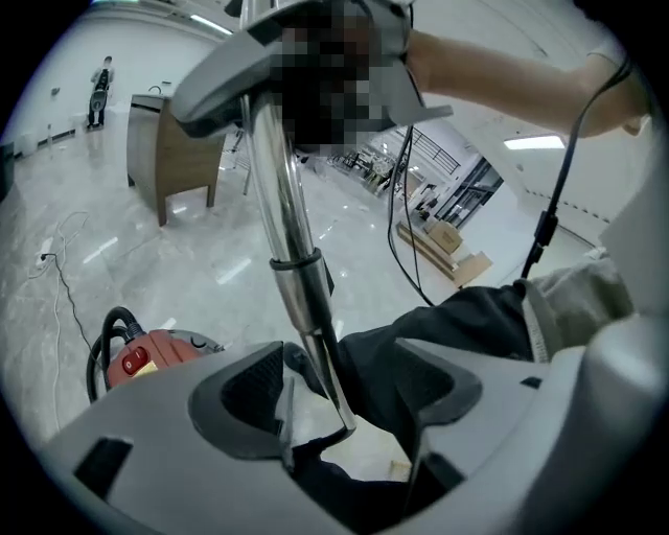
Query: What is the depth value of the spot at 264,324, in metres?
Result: 0.734 meters
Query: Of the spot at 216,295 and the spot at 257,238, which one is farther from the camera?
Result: the spot at 257,238
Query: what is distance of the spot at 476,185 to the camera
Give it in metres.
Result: 5.019 meters
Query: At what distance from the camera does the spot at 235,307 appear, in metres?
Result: 0.703 meters
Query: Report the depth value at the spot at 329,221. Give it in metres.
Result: 1.947 meters
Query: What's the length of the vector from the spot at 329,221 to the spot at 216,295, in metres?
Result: 1.540 meters
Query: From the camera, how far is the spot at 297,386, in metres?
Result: 0.608 meters
